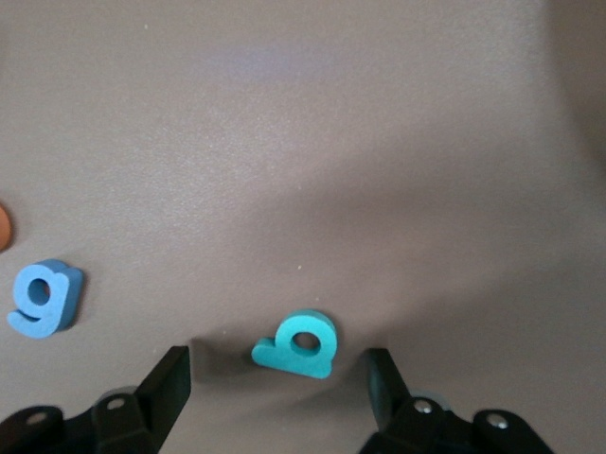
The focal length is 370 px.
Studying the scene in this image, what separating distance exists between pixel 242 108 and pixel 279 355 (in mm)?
97

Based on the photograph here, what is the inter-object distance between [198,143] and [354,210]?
2.64 inches

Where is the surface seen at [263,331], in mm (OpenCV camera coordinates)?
(-17, 43, 152)

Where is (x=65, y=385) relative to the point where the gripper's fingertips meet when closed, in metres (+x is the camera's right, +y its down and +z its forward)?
(-0.098, 0.012, 0.001)

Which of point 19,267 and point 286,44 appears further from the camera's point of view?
point 19,267

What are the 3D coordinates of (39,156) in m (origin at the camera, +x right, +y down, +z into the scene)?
(-0.112, -0.030, 0.153)

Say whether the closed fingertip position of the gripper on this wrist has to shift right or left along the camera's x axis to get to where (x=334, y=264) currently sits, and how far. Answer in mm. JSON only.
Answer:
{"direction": "right", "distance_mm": 22}

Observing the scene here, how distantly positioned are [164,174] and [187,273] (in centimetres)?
4.2

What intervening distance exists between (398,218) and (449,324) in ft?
0.152

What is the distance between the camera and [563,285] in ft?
0.447

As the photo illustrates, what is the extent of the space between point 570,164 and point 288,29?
11.4cm

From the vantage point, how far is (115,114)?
0.147 meters

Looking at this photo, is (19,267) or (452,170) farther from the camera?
(19,267)

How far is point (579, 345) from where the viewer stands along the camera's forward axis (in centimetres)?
13.8

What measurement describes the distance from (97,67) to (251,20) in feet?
0.215

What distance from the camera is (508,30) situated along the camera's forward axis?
0.419 ft

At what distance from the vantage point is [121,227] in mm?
153

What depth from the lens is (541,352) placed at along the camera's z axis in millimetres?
140

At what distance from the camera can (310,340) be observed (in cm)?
14.8

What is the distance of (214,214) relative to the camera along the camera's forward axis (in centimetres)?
14.8

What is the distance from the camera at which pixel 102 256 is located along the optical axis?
6.12 inches

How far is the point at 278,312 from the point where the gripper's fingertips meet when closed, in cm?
2.9

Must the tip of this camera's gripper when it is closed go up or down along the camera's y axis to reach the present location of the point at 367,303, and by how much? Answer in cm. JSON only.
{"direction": "up", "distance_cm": 3.0}

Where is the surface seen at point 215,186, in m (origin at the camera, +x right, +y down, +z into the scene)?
(-0.036, -0.017, 0.146)
